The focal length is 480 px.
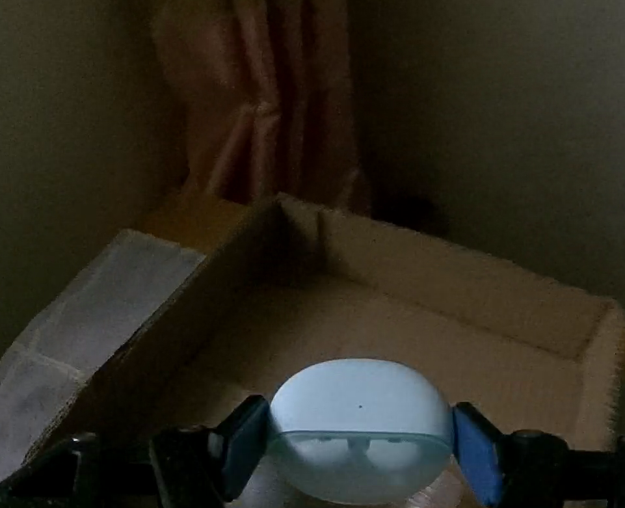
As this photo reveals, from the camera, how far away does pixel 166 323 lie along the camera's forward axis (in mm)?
275

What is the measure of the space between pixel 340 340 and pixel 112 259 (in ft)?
0.74

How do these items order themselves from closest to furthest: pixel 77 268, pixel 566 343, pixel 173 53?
pixel 566 343, pixel 173 53, pixel 77 268

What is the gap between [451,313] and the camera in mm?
331

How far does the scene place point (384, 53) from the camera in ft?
2.51

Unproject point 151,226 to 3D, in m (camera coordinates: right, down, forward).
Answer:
(-0.153, -0.028, 0.443)

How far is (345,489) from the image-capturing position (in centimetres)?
12.2

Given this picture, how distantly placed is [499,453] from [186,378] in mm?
245

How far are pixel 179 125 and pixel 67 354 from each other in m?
0.44

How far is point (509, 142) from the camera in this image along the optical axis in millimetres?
734

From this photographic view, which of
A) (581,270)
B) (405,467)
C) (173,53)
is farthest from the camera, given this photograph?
(581,270)

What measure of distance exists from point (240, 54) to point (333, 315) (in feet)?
1.12

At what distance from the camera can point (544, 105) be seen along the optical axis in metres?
0.66

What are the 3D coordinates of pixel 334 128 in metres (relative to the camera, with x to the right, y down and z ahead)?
(0.029, -0.175, 0.659)

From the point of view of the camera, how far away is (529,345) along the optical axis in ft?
1.02

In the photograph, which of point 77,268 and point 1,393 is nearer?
point 1,393

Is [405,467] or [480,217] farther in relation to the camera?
[480,217]

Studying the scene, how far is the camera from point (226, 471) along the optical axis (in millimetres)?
96

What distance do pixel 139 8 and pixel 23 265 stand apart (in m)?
0.35

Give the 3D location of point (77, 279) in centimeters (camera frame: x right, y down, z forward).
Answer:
(-21.1, 1.9, 39.8)

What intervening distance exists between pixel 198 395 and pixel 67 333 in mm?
138

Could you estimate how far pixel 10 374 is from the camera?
1.061ft

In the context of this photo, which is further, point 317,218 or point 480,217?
point 480,217
